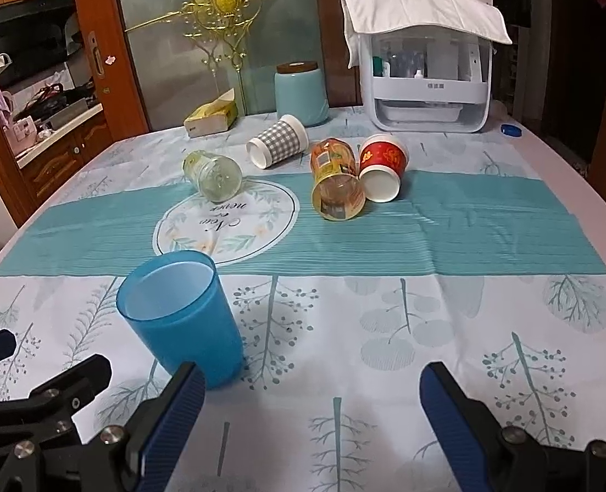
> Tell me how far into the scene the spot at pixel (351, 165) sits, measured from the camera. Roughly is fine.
0.41m.
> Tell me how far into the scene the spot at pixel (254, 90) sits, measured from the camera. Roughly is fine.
0.83m.
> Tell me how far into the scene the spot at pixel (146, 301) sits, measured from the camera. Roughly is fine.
0.21m.
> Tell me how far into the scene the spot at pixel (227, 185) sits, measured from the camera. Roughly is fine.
0.47m.
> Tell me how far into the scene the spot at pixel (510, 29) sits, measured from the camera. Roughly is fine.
2.05m.
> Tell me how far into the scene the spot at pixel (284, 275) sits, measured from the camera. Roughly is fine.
0.35m.
